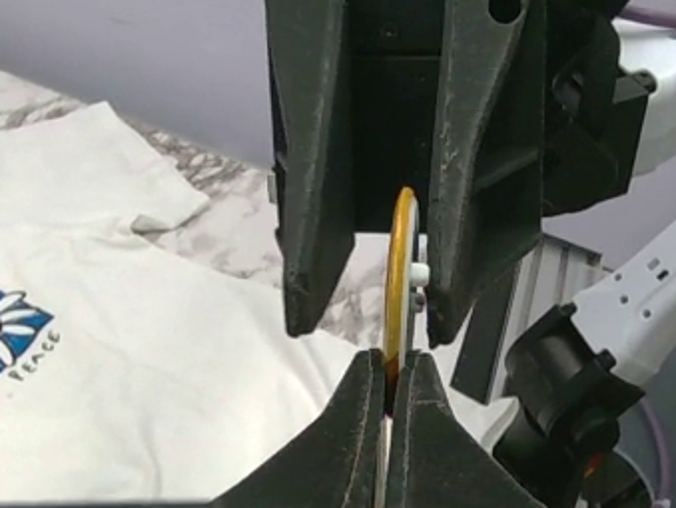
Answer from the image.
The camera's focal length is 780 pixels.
How far is pixel column 160, row 214 from me, looking through this camera?
Options: 391 millimeters | 749 millimeters
749 millimeters
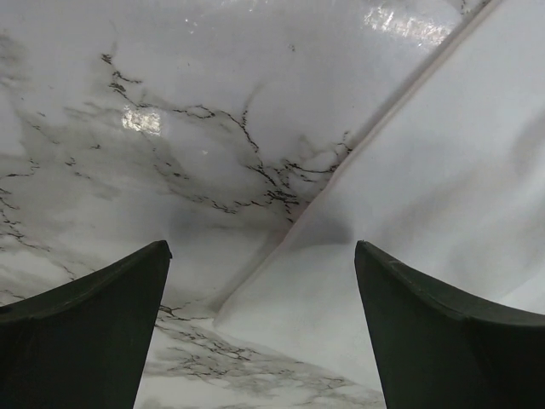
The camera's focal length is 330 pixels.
How far is pixel column 129, row 98 from me, looking through this camera?
Options: 185 millimeters | 272 millimeters | 126 millimeters
126 millimeters
